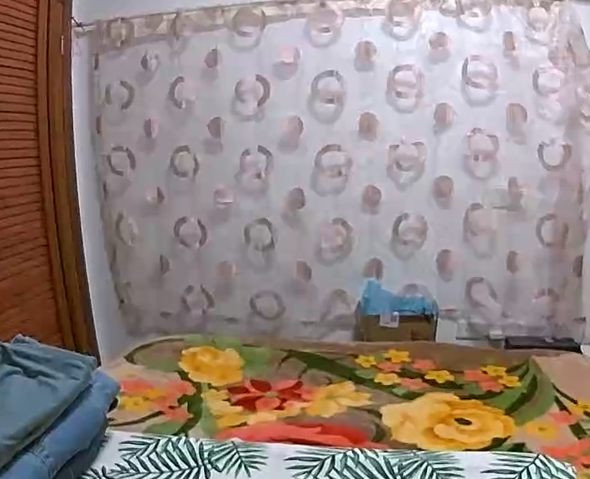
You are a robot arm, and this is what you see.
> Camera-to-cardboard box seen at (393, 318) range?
Looks like 6 ft.
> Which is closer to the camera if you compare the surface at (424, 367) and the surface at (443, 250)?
the surface at (424, 367)
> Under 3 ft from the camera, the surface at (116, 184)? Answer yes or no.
No.
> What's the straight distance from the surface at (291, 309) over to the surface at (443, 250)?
I'd say 2 ft.
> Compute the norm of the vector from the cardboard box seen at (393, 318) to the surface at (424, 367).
The distance is about 2 ft.
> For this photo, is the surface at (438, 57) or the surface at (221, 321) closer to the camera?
The surface at (438, 57) is in front.
